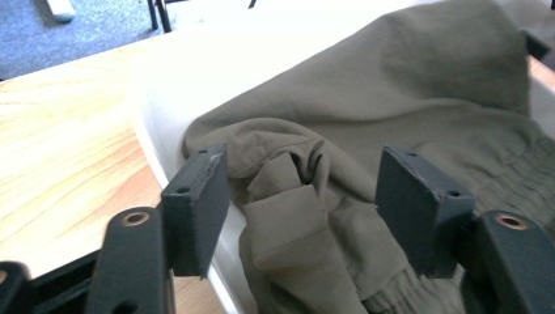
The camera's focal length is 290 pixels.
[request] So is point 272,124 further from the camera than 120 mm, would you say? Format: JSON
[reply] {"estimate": true}
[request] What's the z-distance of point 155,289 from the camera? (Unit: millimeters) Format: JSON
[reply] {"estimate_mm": 50}
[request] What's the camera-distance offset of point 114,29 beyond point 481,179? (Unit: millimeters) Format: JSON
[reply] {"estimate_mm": 933}
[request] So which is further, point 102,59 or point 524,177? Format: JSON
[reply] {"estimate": "point 102,59"}
